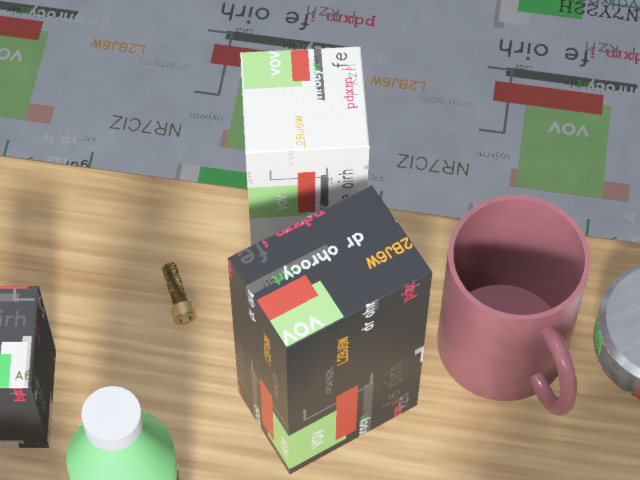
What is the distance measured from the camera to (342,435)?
1.162m

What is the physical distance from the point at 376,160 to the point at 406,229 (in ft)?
2.907

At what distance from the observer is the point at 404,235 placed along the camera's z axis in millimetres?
1048

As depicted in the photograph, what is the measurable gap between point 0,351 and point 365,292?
0.224 m

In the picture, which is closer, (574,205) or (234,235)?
(234,235)

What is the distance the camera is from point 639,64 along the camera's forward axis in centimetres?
219.5

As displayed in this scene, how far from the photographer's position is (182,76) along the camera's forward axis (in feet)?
7.170

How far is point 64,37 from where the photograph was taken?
2211 mm

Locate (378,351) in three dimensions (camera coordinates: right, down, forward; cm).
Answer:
(3.3, 6.2, 108.6)

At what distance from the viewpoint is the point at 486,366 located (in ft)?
3.790

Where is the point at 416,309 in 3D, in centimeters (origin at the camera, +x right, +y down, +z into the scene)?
(5.3, 3.8, 106.7)

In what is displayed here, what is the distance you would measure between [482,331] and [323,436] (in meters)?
0.115

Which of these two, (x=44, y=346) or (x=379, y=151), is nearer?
(x=44, y=346)

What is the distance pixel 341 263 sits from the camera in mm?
1039

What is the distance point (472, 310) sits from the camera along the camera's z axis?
3.634 ft

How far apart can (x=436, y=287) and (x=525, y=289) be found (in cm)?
5.6

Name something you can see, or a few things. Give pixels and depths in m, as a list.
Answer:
- mug (515, 278): 1.217 m
- box (25, 368): 1.104 m

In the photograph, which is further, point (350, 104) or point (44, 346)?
point (44, 346)
